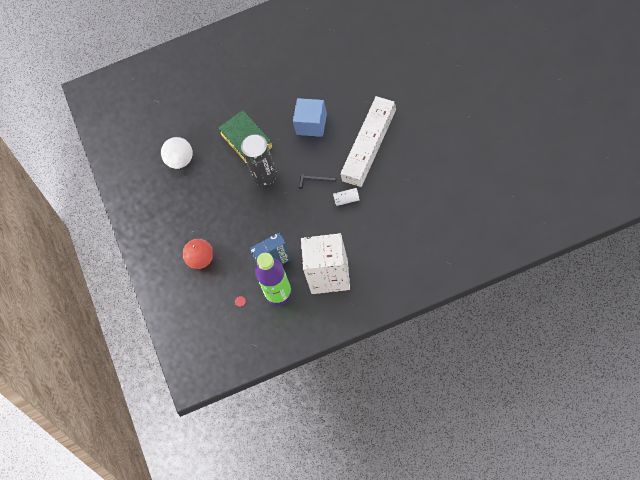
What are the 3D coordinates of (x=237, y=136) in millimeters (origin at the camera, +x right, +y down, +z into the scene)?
(-177, -221, 2506)

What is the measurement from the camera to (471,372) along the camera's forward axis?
2880 millimetres

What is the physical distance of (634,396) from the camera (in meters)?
2.80

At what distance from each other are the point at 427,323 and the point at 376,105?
2.279ft

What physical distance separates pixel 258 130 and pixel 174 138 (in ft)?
0.59

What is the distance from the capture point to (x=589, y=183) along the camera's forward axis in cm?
238.4

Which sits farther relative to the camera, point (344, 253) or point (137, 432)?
point (137, 432)

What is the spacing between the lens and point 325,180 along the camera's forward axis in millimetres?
2459

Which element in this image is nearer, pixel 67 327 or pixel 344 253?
pixel 344 253

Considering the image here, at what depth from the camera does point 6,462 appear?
2935mm

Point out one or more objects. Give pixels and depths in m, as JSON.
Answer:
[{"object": "cube", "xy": [309, 117], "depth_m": 2.469}, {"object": "can", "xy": [259, 159], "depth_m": 2.374}]

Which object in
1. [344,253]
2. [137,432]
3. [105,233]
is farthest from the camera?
[105,233]

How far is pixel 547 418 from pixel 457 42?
92.6 centimetres

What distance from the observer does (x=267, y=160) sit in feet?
7.86

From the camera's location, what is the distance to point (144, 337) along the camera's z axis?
3.03 m

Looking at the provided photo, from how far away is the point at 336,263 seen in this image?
2.24m

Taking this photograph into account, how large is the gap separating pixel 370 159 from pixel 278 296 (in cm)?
36.1

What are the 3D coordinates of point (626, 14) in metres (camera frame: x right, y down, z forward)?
(0.666, -0.490, 2.546)
